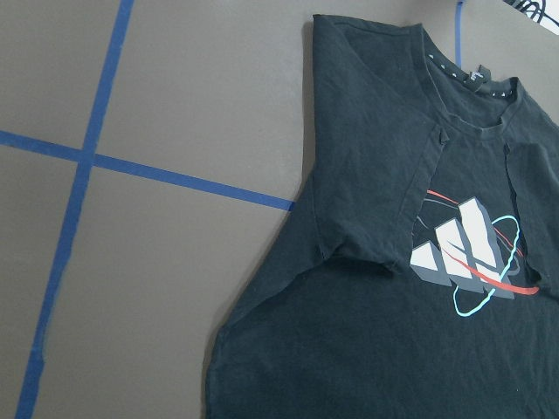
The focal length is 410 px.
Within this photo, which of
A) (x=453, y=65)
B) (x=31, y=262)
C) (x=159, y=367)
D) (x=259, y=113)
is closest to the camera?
(x=31, y=262)

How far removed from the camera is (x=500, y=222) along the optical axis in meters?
0.498

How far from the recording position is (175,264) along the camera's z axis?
0.317 metres

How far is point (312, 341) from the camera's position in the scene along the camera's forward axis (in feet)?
1.158

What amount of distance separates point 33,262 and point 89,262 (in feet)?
0.114

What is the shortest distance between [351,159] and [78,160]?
24.8 cm

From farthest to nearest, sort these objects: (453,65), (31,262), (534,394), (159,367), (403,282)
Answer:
(453,65) > (534,394) > (403,282) > (159,367) > (31,262)

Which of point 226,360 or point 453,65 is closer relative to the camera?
point 226,360

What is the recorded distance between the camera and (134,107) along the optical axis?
32.8cm

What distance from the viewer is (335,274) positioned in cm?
37.8

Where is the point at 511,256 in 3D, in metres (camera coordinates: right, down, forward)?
(0.282, 0.054, 0.495)

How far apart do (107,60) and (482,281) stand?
44.2 centimetres

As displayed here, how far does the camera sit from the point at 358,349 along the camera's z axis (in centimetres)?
37.1

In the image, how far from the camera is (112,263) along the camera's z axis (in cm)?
29.7

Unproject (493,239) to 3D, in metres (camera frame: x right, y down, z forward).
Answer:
(0.256, 0.033, 0.486)

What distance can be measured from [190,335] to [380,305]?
184 millimetres

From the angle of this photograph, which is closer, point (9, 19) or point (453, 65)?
point (9, 19)

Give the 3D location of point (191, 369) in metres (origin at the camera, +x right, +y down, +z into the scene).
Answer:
(-0.067, 0.119, 0.307)

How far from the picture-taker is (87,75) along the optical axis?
316 millimetres

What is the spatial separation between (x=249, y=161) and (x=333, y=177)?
86 mm

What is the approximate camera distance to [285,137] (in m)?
0.388

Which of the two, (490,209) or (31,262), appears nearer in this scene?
(31,262)

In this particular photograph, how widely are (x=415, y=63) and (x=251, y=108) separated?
0.226 meters
